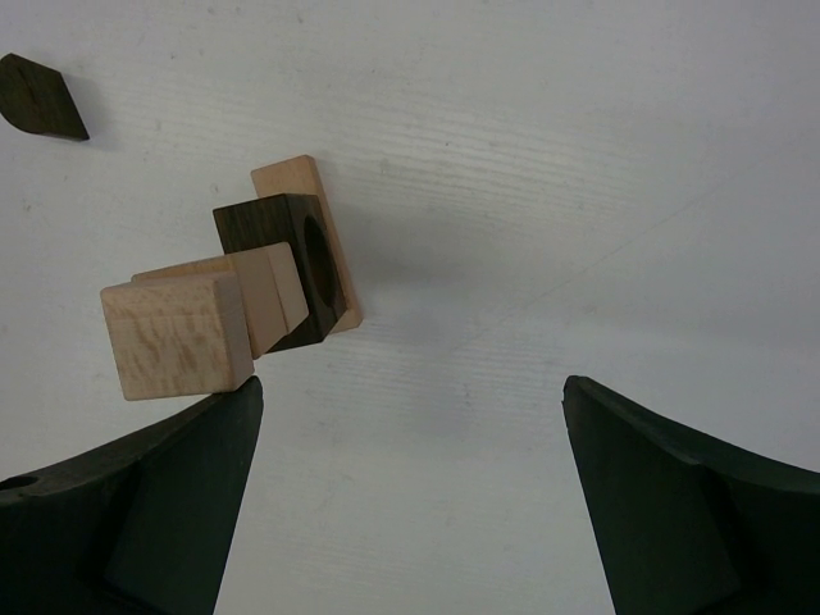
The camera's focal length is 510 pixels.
- Do you know how far the fingertips are from the dark brown block at (39, 105)?
- 8.6 inches.
- Say whether the arm needs to shift left or right to align with the tan cube at (177, 329).
- Left.
